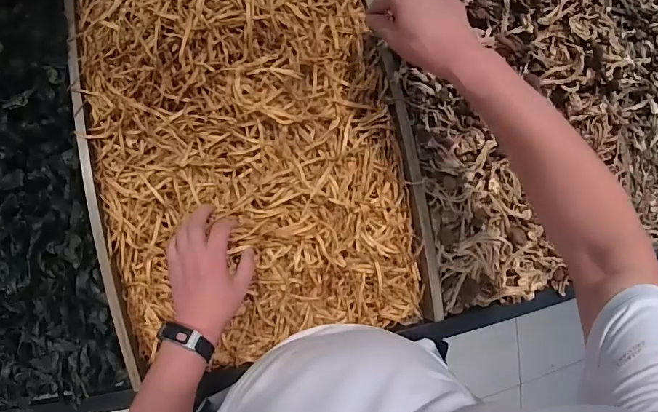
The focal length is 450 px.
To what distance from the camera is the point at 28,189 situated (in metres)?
0.468

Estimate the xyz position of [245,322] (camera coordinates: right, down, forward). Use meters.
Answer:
(-0.111, 0.153, 0.574)

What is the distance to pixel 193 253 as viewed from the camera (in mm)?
505

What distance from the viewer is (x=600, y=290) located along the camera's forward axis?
309mm

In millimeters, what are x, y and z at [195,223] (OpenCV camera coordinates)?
(-157, 19, 513)

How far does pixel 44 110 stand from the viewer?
0.509 metres

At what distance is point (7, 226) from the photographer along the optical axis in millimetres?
456

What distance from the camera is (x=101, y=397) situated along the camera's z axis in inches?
21.19

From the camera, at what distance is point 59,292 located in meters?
0.518

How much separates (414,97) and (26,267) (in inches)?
22.17

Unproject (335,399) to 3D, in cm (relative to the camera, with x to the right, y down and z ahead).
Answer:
(0.6, 15.0, 32.5)

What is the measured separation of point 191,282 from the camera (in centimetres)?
49.9

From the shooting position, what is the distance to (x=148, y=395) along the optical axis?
41.7 cm

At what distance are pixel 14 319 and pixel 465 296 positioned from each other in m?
0.688

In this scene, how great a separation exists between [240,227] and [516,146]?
33.5 centimetres
